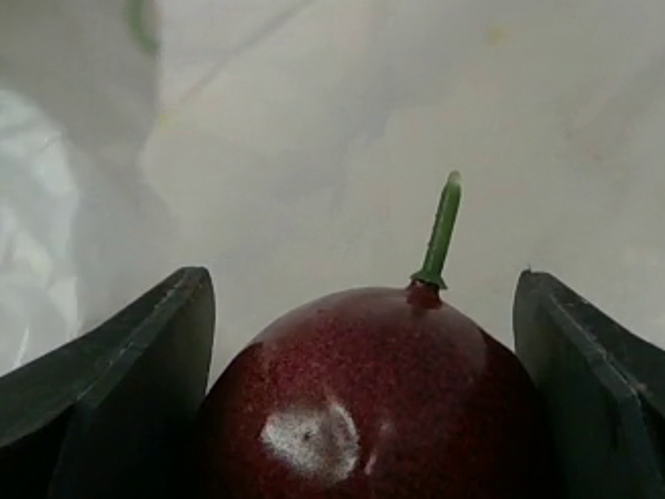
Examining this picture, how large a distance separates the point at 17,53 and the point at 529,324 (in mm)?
118

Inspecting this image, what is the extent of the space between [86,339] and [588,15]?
0.373m

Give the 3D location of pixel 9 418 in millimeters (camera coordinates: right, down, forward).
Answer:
(-33, 17, 84)

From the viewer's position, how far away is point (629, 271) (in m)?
0.338

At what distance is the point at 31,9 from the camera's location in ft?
0.542

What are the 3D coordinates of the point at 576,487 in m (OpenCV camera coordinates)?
(0.034, 0.033, 0.112)

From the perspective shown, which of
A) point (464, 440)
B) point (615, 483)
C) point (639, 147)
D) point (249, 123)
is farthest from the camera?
point (249, 123)

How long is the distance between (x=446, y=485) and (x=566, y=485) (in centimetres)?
1.7

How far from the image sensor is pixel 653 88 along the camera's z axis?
0.380 meters

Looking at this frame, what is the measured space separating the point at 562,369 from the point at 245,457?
48 mm

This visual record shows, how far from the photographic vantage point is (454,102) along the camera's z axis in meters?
0.436

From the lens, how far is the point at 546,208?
0.376 m

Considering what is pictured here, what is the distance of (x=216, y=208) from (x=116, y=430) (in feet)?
1.298

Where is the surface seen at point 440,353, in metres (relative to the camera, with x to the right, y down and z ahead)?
(0.017, 0.016, 0.129)

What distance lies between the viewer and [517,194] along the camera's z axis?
1.278 feet

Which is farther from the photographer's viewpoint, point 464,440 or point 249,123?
point 249,123

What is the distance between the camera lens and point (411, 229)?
0.409 m

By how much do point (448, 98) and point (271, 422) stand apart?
0.344 m

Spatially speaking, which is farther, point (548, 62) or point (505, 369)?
point (548, 62)

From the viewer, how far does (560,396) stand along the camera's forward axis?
119 millimetres

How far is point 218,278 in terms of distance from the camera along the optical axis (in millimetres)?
460

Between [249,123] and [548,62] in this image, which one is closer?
[548,62]

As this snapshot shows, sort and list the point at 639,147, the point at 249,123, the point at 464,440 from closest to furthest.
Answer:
the point at 464,440 < the point at 639,147 < the point at 249,123
